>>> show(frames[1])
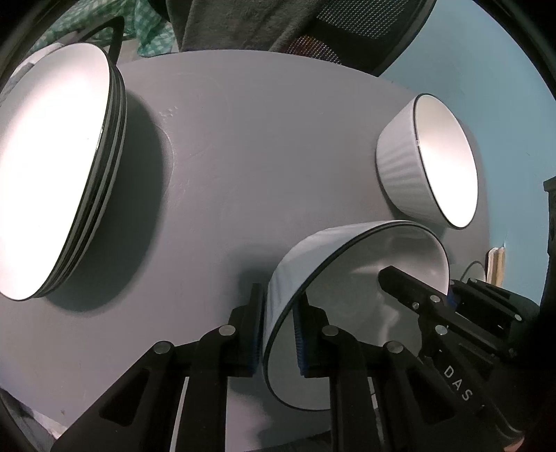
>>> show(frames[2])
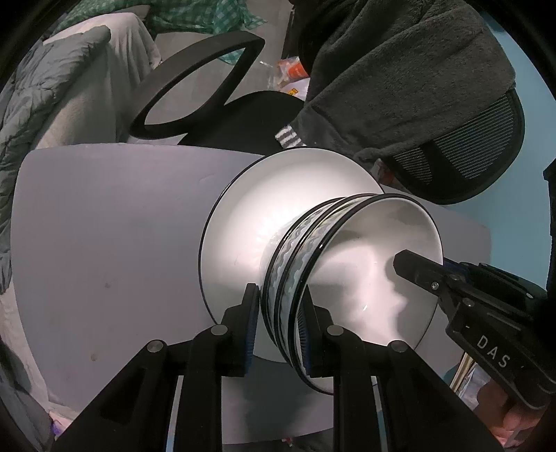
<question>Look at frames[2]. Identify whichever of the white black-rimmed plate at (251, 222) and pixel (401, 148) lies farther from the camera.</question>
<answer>Pixel (401, 148).</answer>
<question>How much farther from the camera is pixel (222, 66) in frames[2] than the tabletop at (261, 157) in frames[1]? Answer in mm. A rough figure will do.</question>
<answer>614 millimeters.</answer>
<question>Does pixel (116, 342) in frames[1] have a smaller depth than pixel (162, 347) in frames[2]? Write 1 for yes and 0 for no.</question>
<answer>0</answer>
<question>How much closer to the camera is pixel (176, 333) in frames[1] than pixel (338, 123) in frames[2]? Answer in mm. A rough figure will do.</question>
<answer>245 millimeters.</answer>
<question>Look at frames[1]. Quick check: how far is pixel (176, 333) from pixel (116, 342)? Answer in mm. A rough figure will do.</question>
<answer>57 millimeters.</answer>
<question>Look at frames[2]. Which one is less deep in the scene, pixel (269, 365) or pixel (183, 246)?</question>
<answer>Pixel (183, 246).</answer>
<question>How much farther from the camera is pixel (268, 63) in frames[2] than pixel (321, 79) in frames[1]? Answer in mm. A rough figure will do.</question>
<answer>659 millimeters.</answer>
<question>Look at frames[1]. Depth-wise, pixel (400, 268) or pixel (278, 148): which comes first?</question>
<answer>Pixel (400, 268).</answer>
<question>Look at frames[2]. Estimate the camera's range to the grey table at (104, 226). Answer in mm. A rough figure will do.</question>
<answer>145 millimeters.</answer>
